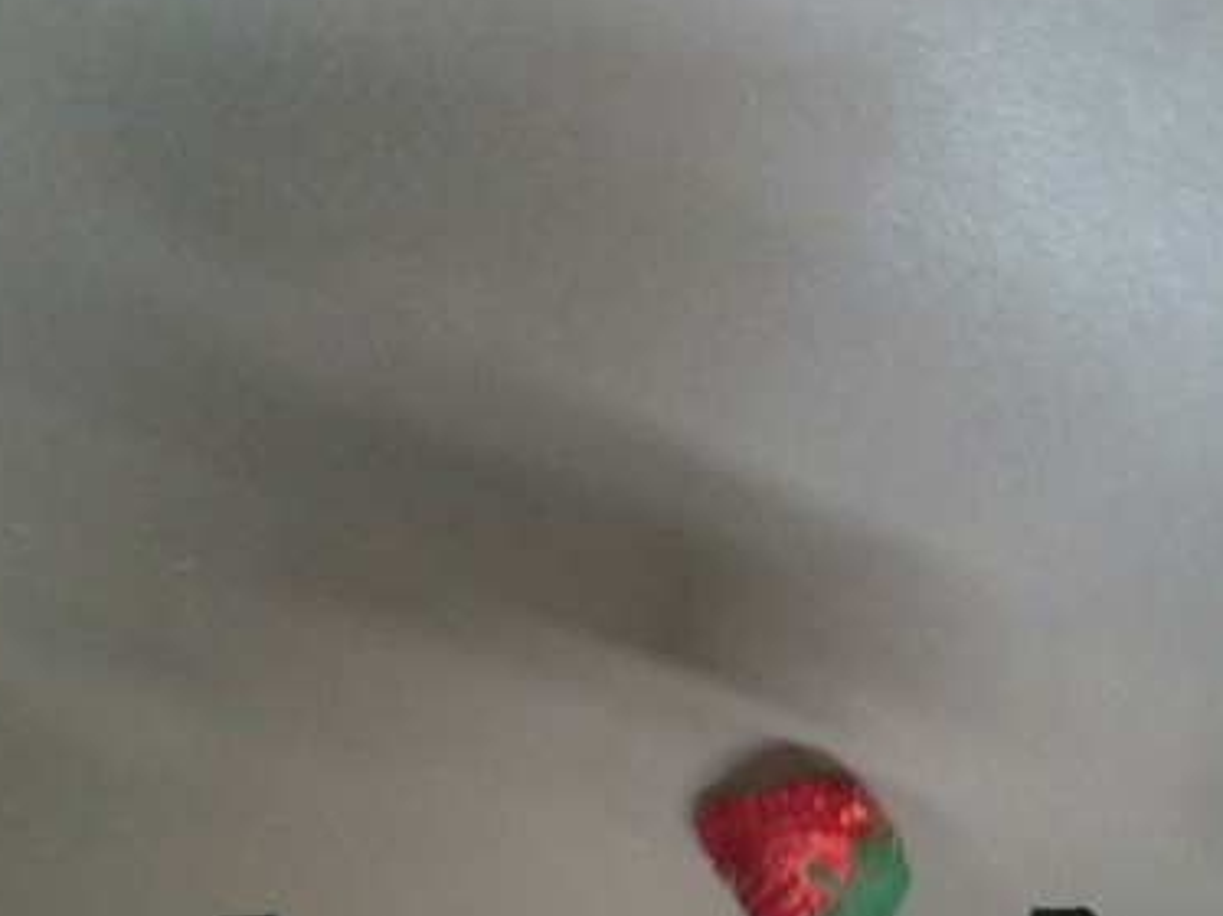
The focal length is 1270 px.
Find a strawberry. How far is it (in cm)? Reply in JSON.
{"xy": [812, 862], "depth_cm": 22.0}
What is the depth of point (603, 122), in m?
0.200
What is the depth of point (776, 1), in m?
0.194
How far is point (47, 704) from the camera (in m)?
0.233
